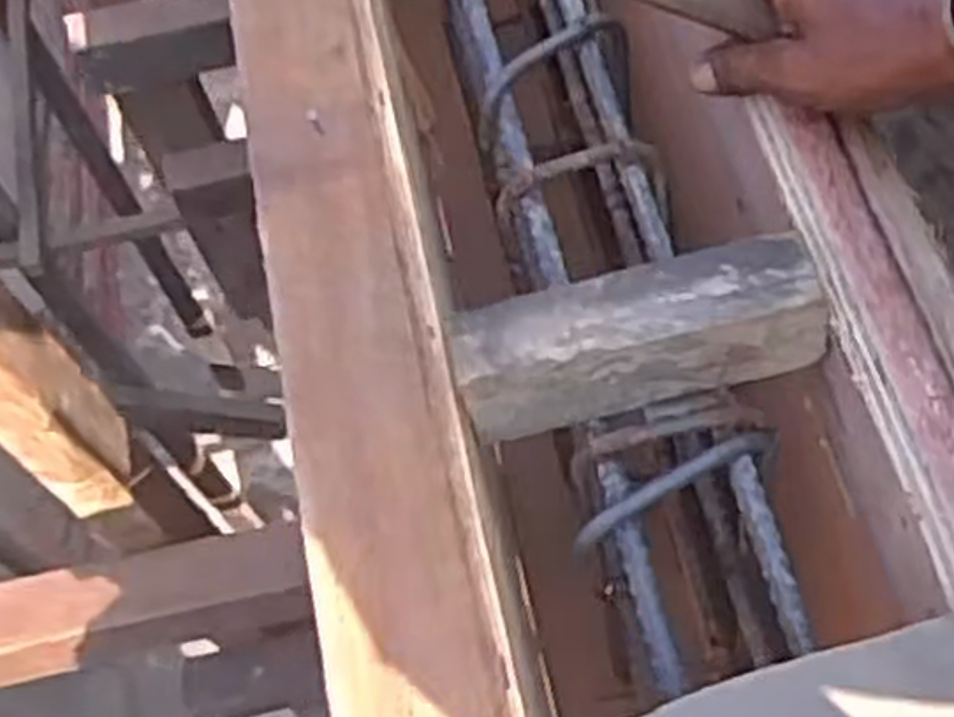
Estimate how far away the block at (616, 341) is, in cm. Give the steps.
Endpoints: (457, 386), (826, 296)
Actual span: about 15.6 cm
Apparent span = sqrt((826 - 457)^2 + (386 - 296)^2) = 380 px
Focal length: about 1230 px
Depth = focal length * actual span / apparent span = 1230 * 15.6 / 380 = 50.5 cm
